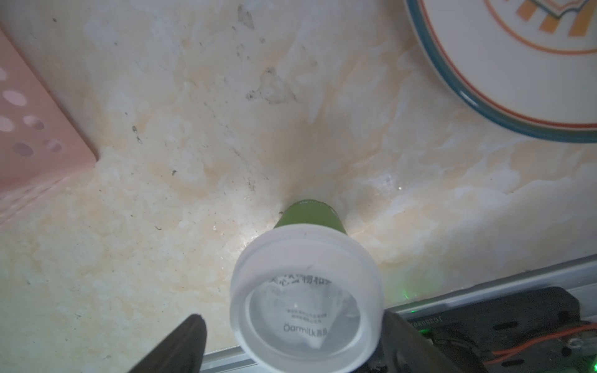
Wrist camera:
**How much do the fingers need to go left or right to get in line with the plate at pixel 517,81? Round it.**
0.11 m right to line up with the plate at pixel 517,81.

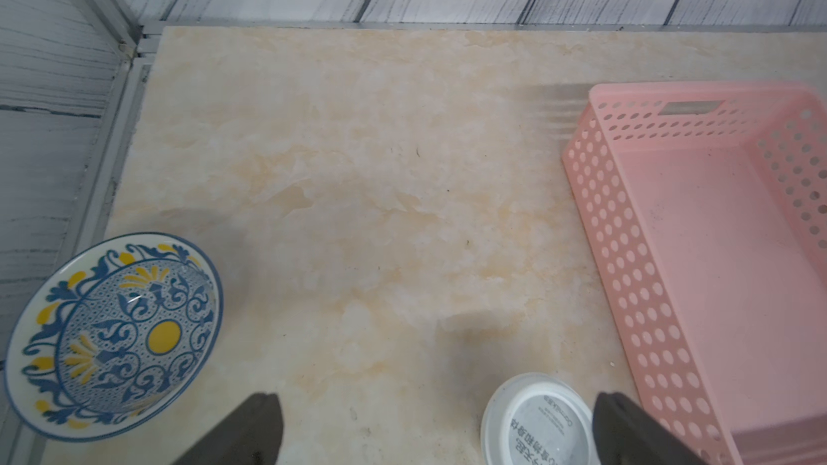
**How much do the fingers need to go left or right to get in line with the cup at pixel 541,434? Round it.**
0.07 m right to line up with the cup at pixel 541,434.

